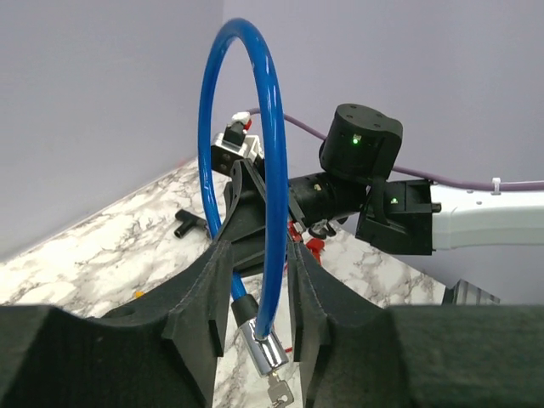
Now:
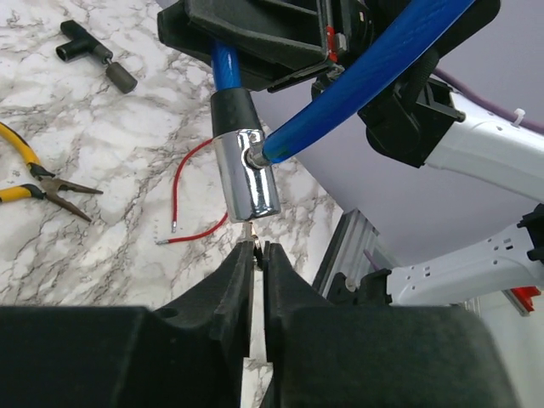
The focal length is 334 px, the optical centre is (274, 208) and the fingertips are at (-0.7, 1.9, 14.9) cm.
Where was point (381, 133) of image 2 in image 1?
[379, 243]
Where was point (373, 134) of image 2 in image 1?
[377, 245]
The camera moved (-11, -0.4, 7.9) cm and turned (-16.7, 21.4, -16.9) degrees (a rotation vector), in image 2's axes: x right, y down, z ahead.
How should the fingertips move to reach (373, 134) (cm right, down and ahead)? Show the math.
Same point in image 1: (377, 245)
Lens distortion: small
Corrected for the turn = (377, 245) rotated by (16.7, -21.4, 16.9) degrees = (250, 157)
Parallax in x = 250 - 373 = -123 px
Pixels from centre = 250 - 274 = -24 px
Depth = (focal length · move right - pixels from centre · move ahead) / parallax = (334 · (-11) - (-24) · 7.9) / (-123) = (-3674 - (-189.6)) / (-123) = -3484.4 / (-123) = 28.3 cm
Right of the camera = (x - centre x) · depth / focal length = (373 - 274) · 28.3 / 334 = 8.4 cm
Down from the camera = (y - centre y) · depth / focal length = (134 - 208) · 28.3 / 334 = -6.3 cm
Offset = (right, down, depth) - fingertips = (8.4, -6.3, 28.3) - (-0.7, 1.9, 14.9) = (9.1, -8.2, 13.4) cm
Between the fingers? no
